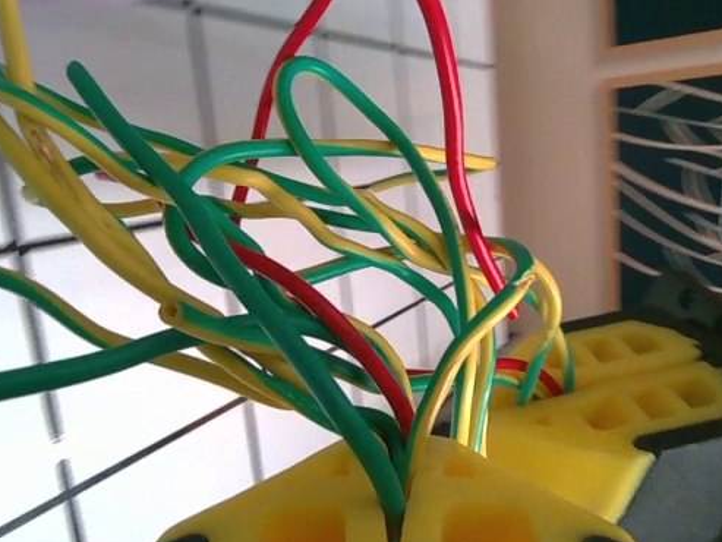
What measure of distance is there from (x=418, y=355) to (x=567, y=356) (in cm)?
34.1

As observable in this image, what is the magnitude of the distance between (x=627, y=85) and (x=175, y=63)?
1.600 feet

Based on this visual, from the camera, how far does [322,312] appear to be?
87 mm

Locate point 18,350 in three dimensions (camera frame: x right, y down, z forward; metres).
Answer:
(-0.127, 0.030, 0.219)

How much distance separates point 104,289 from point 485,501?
216 millimetres

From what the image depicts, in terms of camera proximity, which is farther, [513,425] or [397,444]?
[513,425]

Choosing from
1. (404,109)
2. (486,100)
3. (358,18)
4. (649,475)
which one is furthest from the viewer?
(486,100)

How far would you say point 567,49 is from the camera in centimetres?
60.6

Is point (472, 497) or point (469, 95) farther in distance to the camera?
point (469, 95)

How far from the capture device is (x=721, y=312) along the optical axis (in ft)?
0.553

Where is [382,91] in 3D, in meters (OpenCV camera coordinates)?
(0.016, -0.132, 0.422)

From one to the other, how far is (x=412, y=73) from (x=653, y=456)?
0.389 m

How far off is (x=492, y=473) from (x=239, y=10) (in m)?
0.291

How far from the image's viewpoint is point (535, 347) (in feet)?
0.456

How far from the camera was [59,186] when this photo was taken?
0.301ft

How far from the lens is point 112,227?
3.59 inches

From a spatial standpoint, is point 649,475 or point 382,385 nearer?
point 382,385

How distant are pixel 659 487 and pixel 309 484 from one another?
91 millimetres

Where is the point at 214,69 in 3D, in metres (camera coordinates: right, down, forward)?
(-0.074, -0.101, 0.292)

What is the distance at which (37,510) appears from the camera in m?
0.228

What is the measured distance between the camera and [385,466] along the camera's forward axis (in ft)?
0.234

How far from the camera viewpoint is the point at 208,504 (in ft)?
0.976

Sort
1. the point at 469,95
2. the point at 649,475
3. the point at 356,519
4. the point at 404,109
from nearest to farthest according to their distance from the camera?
1. the point at 356,519
2. the point at 649,475
3. the point at 404,109
4. the point at 469,95
